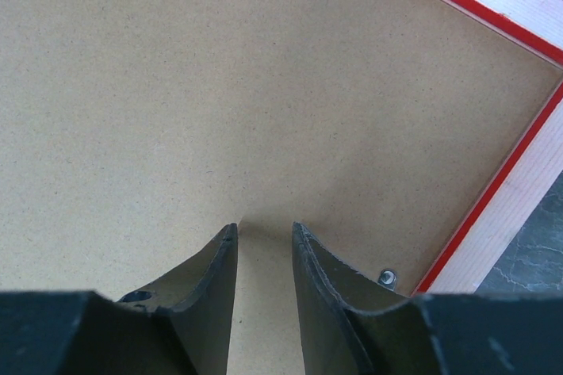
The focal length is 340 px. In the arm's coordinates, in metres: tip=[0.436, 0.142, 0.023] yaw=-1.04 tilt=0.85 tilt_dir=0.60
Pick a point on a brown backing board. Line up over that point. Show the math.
Brown backing board: at (148, 122)
Where the gripper would land: (265, 228)
Gap right in the picture ≈ -0.054 m
Gap up in the picture ≈ 0.049 m
Picture right, in the arm's axes = (cos(yaw), sin(yaw)) = (cos(-1.04), sin(-1.04)) = (0.506, -0.862)
Picture up, in the arm's axes = (-sin(yaw), cos(yaw)) = (0.862, 0.506)
Move = gap right · picture right + gap up · picture up = -0.054 · (0.506, -0.862) + 0.049 · (0.862, 0.506) = (0.015, 0.071) m
Goal = tip + move = (0.436, 0.142) + (0.015, 0.071) = (0.451, 0.213) m
Distance to move = √(0.015² + 0.071²) = 0.073 m
Lined up before the move (within 0.02 m)? 0.073 ≥ 0.02, so no
